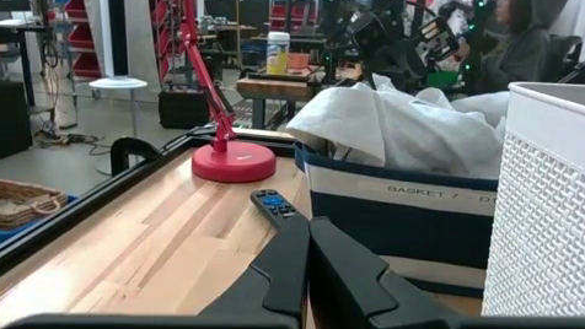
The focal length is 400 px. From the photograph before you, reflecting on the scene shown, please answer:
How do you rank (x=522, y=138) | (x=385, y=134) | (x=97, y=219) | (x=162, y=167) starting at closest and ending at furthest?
1. (x=522, y=138)
2. (x=385, y=134)
3. (x=97, y=219)
4. (x=162, y=167)

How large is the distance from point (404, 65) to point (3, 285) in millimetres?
522

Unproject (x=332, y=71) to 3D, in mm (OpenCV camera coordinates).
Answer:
(185, -436, 1886)

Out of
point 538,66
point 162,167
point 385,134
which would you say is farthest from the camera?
point 538,66

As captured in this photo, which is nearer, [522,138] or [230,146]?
[522,138]

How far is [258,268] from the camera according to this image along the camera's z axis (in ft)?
0.24

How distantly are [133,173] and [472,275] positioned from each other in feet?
1.63

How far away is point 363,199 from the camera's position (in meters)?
0.37

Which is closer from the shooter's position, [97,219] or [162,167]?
[97,219]

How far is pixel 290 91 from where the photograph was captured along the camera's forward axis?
5.891 ft

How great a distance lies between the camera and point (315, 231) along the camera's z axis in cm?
9.3

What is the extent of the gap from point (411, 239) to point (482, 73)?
1673 mm

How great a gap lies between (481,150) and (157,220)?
38.7cm

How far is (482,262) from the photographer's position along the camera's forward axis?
0.38 metres

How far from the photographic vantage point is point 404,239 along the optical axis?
377 mm

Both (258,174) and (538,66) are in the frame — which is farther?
(538,66)

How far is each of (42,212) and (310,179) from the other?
6.292 feet

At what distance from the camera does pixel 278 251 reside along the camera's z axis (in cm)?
8.1

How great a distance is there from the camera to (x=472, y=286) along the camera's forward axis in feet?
1.28

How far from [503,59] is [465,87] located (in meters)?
0.23

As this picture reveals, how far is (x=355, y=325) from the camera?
0.207 feet

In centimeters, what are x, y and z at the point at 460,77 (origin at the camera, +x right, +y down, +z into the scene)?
(75.0, -38.9, 181.7)

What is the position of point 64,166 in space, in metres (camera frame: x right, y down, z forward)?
(-1.782, 0.014, 3.008)
